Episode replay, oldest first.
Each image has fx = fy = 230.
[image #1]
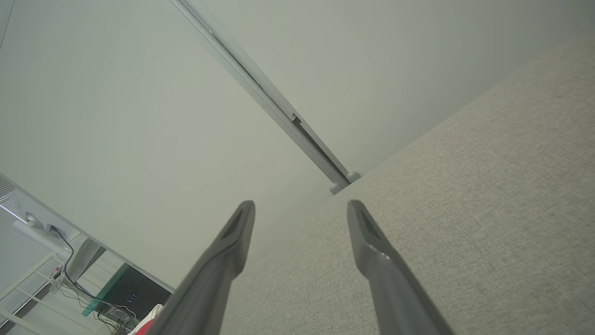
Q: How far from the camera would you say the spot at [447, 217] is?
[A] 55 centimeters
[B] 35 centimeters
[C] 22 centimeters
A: C
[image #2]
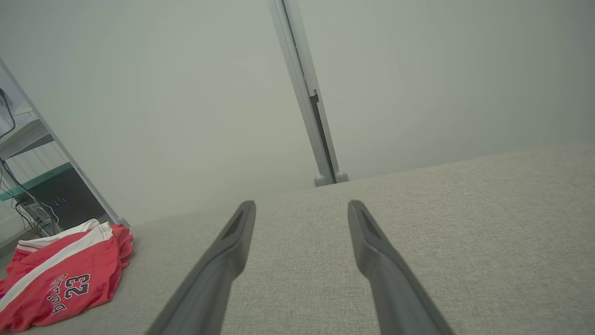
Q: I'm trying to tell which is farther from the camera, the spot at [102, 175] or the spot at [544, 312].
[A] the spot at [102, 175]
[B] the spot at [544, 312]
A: A
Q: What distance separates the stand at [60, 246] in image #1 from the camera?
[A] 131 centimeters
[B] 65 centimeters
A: A
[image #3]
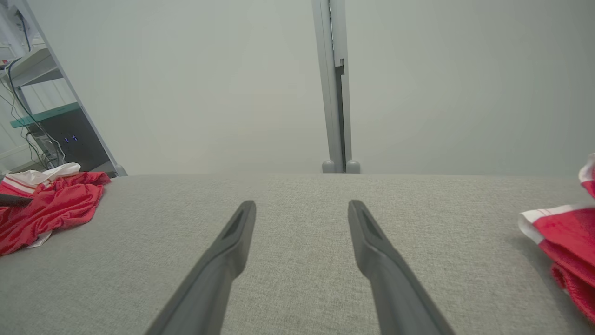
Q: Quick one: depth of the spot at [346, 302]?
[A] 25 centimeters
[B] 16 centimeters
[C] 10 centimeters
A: B
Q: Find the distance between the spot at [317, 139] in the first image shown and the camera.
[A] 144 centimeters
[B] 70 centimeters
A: B
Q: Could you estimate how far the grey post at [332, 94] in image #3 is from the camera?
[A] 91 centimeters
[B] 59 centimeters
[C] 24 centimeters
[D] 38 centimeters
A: B
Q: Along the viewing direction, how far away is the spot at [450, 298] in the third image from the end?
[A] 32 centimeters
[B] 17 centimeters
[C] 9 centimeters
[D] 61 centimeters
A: B
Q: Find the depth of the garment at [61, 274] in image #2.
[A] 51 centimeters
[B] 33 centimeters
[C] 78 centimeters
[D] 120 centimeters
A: B
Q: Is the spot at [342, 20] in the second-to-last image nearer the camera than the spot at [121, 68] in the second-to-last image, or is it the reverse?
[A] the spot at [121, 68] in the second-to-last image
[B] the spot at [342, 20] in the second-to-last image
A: B
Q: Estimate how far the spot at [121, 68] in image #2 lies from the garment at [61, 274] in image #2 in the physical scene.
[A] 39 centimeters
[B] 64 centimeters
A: B
